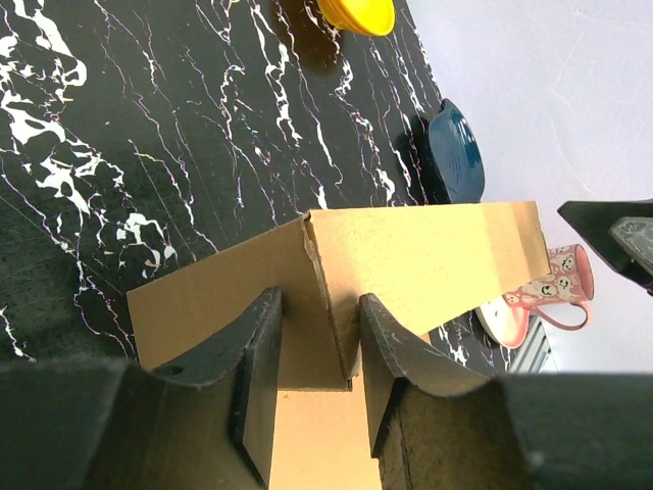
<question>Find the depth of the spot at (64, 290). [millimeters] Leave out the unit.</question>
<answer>236</answer>
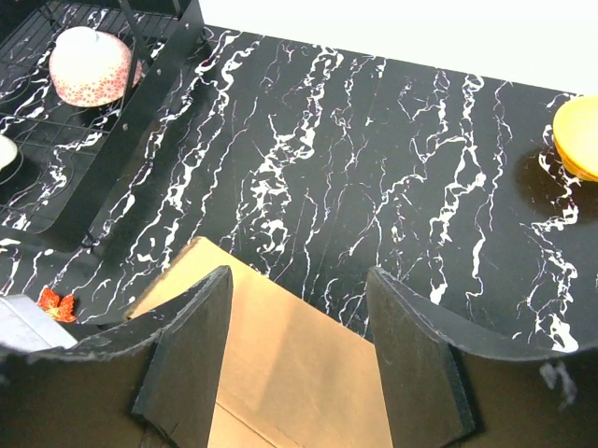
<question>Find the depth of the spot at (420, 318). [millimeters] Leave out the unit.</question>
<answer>90</answer>
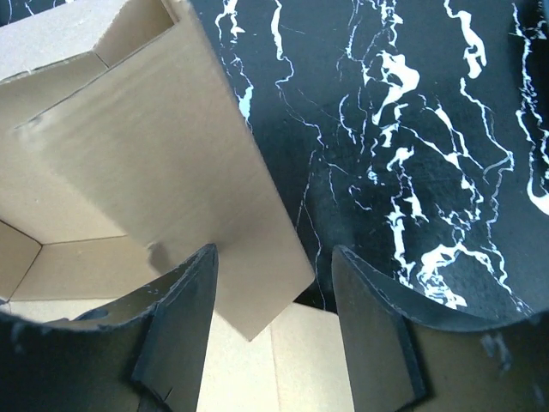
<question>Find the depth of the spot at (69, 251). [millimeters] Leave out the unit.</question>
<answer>314</answer>
